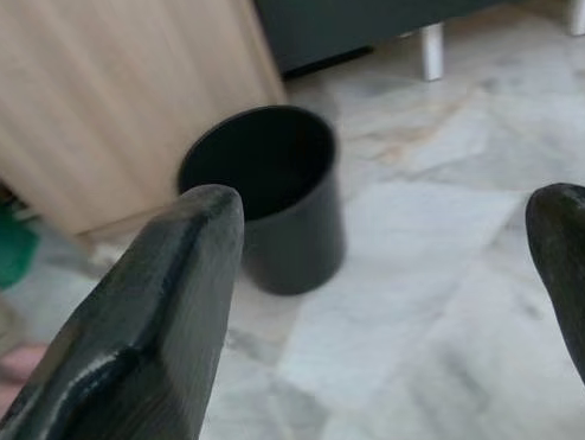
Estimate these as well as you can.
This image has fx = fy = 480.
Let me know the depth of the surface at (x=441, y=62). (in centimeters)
It's 120.3 cm away.
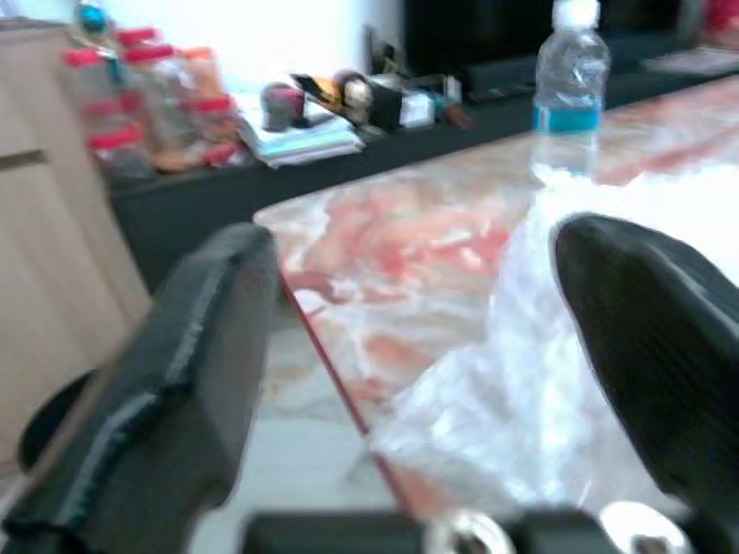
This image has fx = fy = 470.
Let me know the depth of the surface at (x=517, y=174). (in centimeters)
It's 42.4 cm away.
